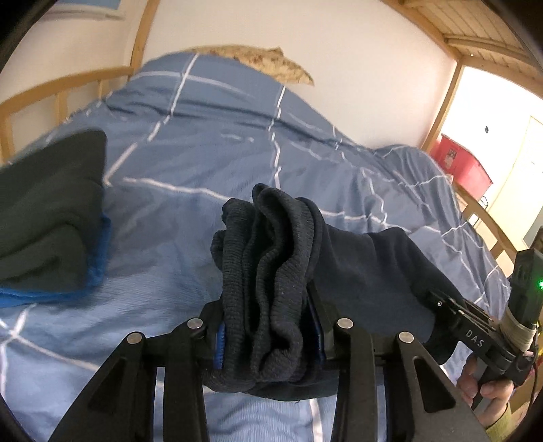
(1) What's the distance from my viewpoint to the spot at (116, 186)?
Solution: That's 27.2 centimetres.
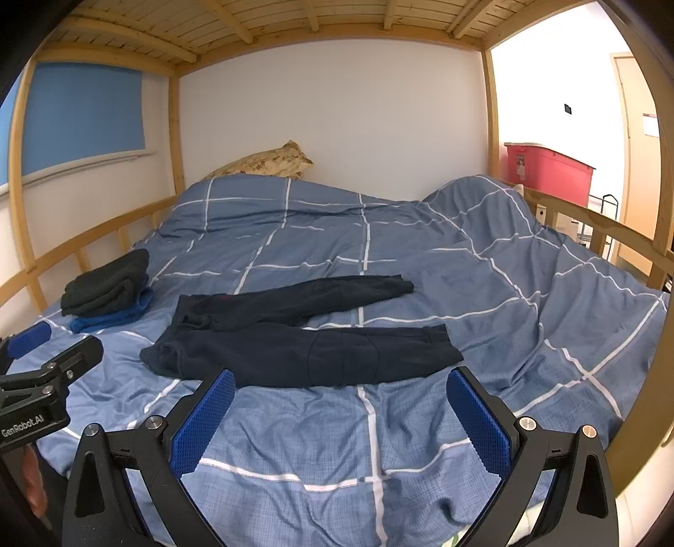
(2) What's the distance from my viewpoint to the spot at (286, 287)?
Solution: That's 57.1 centimetres.
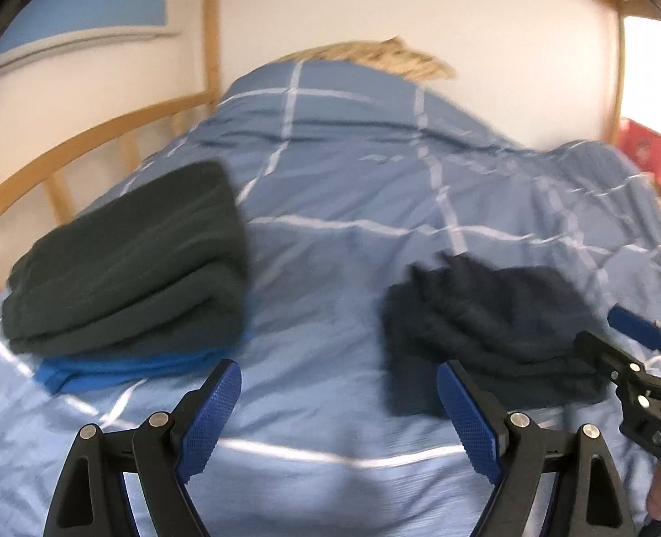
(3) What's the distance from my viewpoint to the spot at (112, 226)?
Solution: That's 19.6 centimetres.
